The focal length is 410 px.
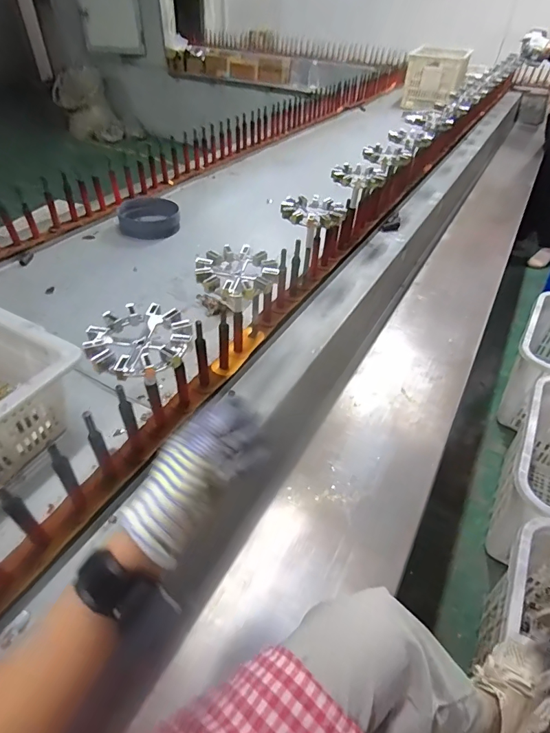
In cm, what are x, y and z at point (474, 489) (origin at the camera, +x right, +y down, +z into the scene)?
(71.2, 43.9, 147.0)

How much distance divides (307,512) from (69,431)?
1.379 feet

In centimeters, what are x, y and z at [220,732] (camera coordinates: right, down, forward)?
(-5.4, 36.3, 40.8)

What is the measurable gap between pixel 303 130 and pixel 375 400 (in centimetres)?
140.0

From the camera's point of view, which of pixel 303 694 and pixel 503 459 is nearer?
pixel 303 694

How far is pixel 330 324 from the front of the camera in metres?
0.843

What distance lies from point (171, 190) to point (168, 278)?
0.506 meters

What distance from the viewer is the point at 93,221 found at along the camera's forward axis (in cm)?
112.1

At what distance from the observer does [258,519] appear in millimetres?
717

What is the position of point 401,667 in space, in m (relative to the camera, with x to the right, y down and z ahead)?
(0.144, 0.344, 0.470)

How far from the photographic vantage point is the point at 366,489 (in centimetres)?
77.1

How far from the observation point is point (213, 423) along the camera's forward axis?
360 mm

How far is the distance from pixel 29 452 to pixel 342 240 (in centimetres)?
81.0

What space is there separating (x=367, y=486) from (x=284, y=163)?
1227 millimetres

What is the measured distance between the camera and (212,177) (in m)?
1.408

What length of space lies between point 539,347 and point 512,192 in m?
0.850

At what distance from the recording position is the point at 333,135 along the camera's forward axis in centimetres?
182.2

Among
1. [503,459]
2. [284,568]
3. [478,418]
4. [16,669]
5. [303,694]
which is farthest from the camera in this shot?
[478,418]

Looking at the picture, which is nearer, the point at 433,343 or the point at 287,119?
the point at 433,343

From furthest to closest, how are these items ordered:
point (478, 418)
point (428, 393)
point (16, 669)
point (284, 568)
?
point (478, 418), point (428, 393), point (284, 568), point (16, 669)

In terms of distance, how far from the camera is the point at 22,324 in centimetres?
59.7

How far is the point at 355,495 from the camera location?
76.2 centimetres
